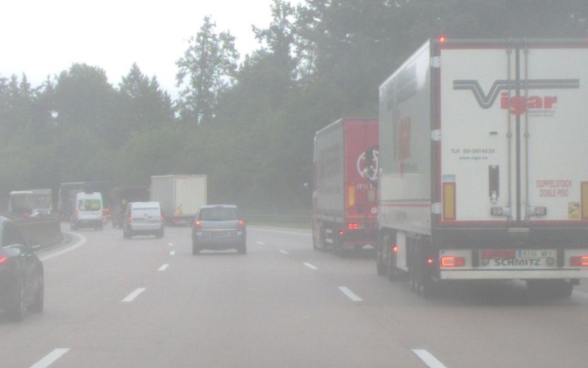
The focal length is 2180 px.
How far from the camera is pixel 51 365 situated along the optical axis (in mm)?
20319

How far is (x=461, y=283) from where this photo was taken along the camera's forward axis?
104ft

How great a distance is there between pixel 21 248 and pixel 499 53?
8.57 meters

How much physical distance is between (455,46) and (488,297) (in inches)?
143

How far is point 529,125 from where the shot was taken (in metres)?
31.6

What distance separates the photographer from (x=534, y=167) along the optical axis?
31.7 m

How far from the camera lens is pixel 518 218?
103 feet

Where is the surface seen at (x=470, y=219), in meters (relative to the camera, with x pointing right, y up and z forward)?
(2.55, -0.52, 31.55)

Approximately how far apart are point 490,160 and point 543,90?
1271 mm

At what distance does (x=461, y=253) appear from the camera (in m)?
31.7

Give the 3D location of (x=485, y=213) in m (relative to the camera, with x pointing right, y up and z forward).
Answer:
(2.77, -0.42, 31.53)

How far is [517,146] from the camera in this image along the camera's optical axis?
31604mm

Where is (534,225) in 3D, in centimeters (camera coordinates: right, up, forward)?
(348, -60, 3163)

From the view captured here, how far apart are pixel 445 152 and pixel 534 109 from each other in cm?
142

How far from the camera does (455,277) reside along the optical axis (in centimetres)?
3162

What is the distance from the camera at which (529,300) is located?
3160cm

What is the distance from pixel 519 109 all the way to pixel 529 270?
2.32m
